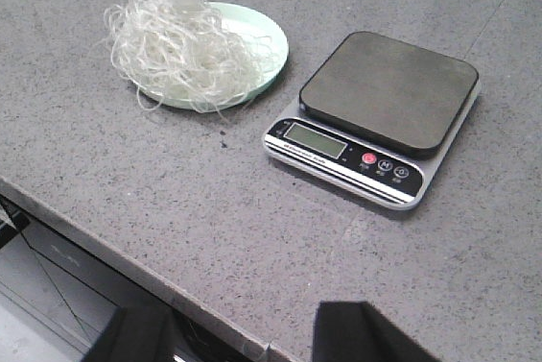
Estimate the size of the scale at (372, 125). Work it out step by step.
Actual size ~ 14.2 cm
Edges: (307, 82), (450, 145)
Size in the image = sqrt((450 - 307)**2 + (145 - 82)**2) = 156 px
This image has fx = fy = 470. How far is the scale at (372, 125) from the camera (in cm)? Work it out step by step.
Depth = focal length * actual size / size in the image = 470 * 14.2 / 156 = 42.8 cm
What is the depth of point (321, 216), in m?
0.40
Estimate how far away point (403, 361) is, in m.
0.09
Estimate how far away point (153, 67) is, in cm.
45.2
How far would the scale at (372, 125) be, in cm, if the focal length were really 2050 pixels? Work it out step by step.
Depth = focal length * actual size / size in the image = 2050 * 14.2 / 156 = 186.6 cm
